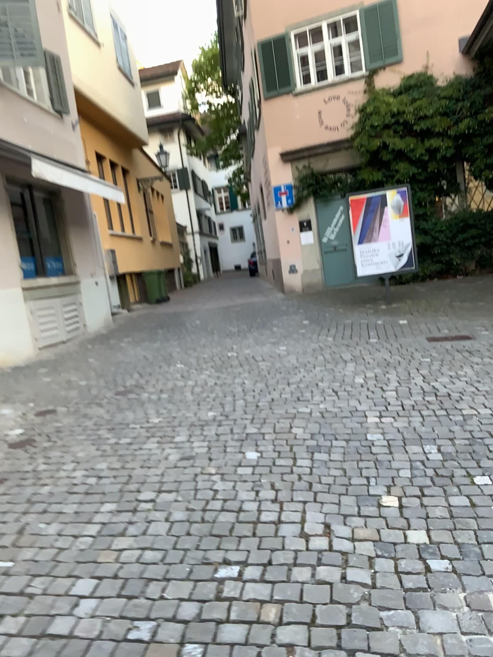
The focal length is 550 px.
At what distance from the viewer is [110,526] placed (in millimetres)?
2682

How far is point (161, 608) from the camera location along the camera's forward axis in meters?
2.03

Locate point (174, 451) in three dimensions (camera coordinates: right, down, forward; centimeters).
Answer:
(-46, 85, 358)

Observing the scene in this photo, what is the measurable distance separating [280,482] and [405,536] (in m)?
0.79

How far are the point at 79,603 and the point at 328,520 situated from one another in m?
1.14

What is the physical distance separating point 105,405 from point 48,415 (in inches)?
18.6

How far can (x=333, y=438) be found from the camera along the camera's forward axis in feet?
11.8

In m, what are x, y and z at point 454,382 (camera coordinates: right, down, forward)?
(1.74, 0.51, 4.57)

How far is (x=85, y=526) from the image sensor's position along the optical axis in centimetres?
270

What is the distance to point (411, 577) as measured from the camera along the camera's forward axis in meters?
2.12

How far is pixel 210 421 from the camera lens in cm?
414

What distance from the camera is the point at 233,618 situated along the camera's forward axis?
6.32 ft

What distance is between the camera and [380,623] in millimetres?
1859

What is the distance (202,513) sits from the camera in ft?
8.95

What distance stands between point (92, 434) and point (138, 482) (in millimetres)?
1108

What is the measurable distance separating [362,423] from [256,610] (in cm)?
205

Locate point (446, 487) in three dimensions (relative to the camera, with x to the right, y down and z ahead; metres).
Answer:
(1.05, 0.86, 2.86)
